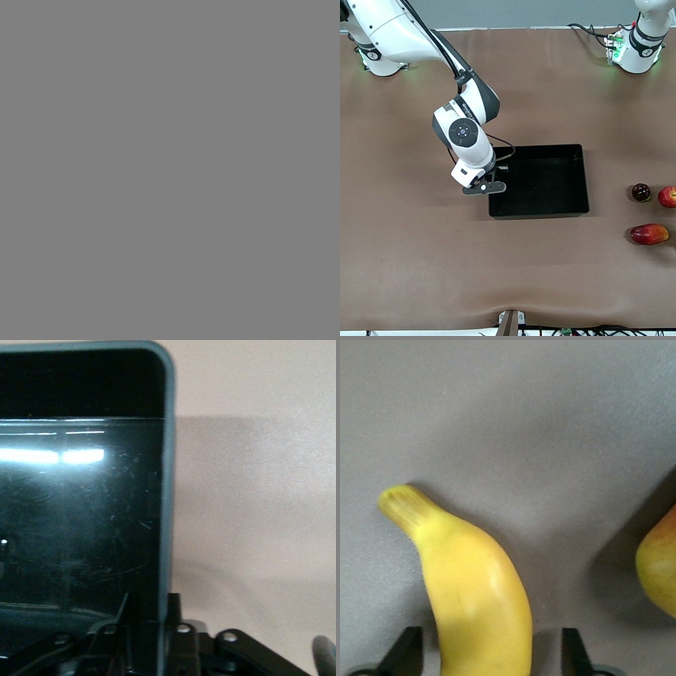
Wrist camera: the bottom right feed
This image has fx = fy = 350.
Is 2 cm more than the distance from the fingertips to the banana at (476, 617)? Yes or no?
no
